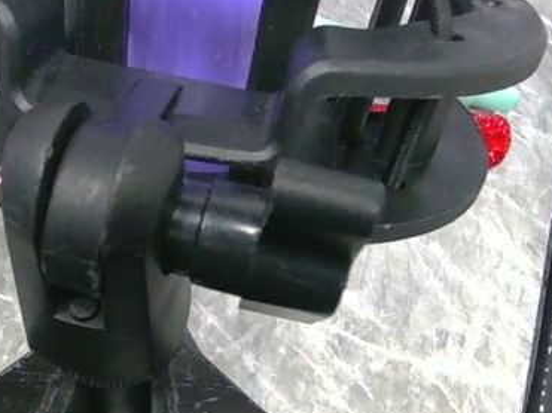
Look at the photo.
How far does the surface at column 267, row 284 lie from the point of view of this shot (millimetres)? A rough figure will do. Spell it out.
sixty-nine millimetres
i need the depth for the surface at column 274, row 329
I need it in millimetres. A rough figure will do. Spell it out.
three hundred seventy-nine millimetres
I need to know which is nearer the camera, the surface at column 377, row 339 or the surface at column 512, row 155.
the surface at column 377, row 339
Estimate depth: the surface at column 456, row 70. I need it in millimetres. A rough figure will do. Spell it out.
eighty-five millimetres
I need to know which of the surface at column 82, row 51 and the surface at column 57, row 278 is farther from the camera.
the surface at column 82, row 51
Distance between the surface at column 377, row 339 and the surface at column 82, row 51 please
I need it in millimetres. A rough figure will do. Spell it out.
three hundred thirty-three millimetres
